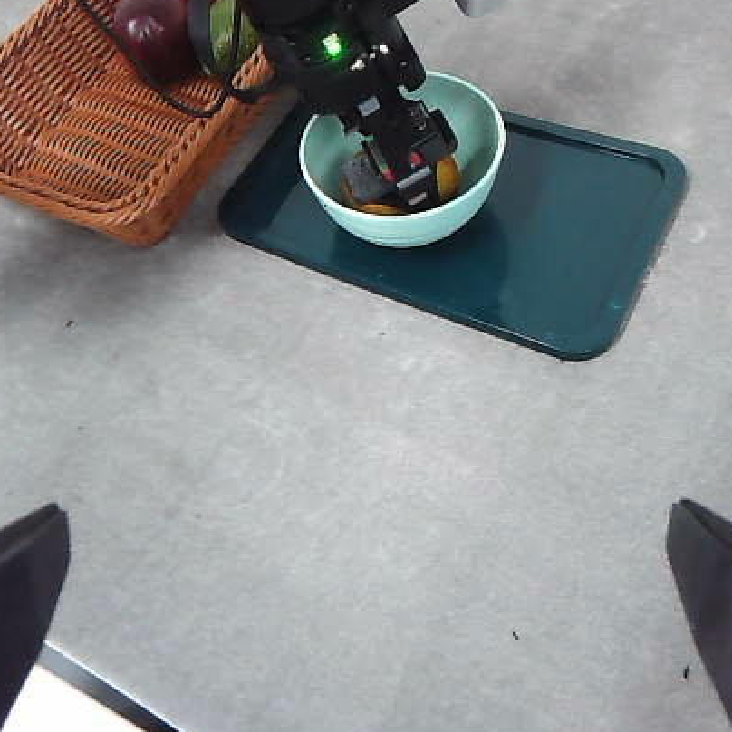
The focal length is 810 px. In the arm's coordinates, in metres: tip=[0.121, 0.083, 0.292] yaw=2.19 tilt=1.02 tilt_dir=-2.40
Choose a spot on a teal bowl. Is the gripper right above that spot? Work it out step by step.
Teal bowl: pixel (475, 118)
Going straight down, the gripper lands: below the picture
Gap right in the picture ≈ 0.025 m
Gap up in the picture ≈ 0.343 m
Picture right, in the arm's axes = (cos(yaw), sin(yaw)) = (cos(2.19), sin(2.19)) = (-0.580, 0.814)
Picture up, in the arm's axes = (-sin(yaw), cos(yaw)) = (-0.814, -0.580)
Move = gap right × picture right + gap up × picture up = 0.025 × (-0.580, 0.814) + 0.343 × (-0.814, -0.580) = (-0.294, -0.179) m
New position = tip + move = (0.121, 0.083) + (-0.294, -0.179) = (-0.173, -0.096) m
Distance to move = √((-0.294)² + (-0.179)²) = 0.344 m
Lined up (within 0.02 m)? 0.344 ≥ 0.02, so no
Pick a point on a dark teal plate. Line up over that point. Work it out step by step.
Dark teal plate: pixel (544, 272)
Going straight down, the gripper lands: below the picture
Gap right in the picture ≈ 0.055 m
Gap up in the picture ≈ 0.263 m
Picture right, in the arm's axes = (cos(yaw), sin(yaw)) = (cos(2.19), sin(2.19)) = (-0.580, 0.814)
Picture up, in the arm's axes = (-sin(yaw), cos(yaw)) = (-0.814, -0.580)
Move = gap right × picture right + gap up × picture up = 0.055 × (-0.580, 0.814) + 0.263 × (-0.814, -0.580) = (-0.246, -0.108) m
New position = tip + move = (0.121, 0.083) + (-0.246, -0.108) = (-0.125, -0.025) m
Distance to move = √((-0.246)² + (-0.108)²) = 0.269 m
Lined up to begin with (within 0.02 m)? 0.269 ≥ 0.02, so no
